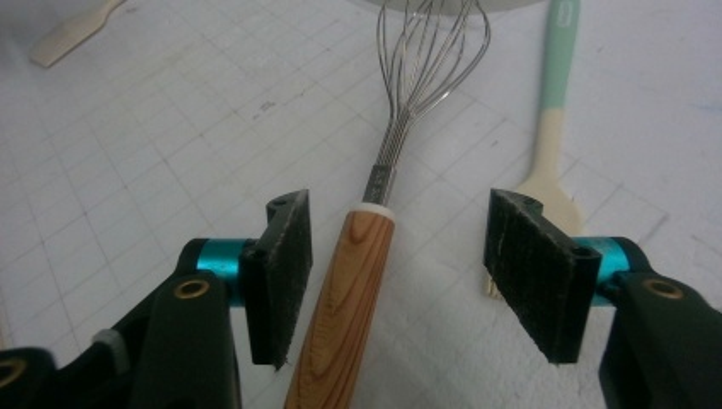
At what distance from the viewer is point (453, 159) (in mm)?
175

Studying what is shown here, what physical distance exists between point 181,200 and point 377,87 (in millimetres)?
121

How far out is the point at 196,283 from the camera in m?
0.068

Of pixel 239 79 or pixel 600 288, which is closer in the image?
pixel 600 288

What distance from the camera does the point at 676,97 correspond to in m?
0.173

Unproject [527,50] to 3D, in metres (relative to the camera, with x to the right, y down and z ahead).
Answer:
(0.093, -0.086, 0.206)

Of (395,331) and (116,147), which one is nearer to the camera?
(395,331)

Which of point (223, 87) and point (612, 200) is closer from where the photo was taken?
point (612, 200)

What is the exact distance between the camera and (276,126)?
0.205m

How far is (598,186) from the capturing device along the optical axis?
0.156 m

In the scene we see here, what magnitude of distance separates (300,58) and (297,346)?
6.80 inches

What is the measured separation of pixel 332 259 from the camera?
0.137 m

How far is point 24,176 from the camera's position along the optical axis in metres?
0.217

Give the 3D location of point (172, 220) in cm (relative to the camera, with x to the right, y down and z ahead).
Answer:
(-9.3, 0.8, 18.2)

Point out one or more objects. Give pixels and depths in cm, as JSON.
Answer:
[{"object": "whisk", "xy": [383, 205], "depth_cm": 14.8}, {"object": "mint-handled spatula", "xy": [549, 145], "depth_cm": 16.5}]

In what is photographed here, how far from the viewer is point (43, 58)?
0.920 feet

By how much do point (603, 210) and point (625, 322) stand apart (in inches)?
4.17

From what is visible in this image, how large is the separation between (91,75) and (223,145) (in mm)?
142
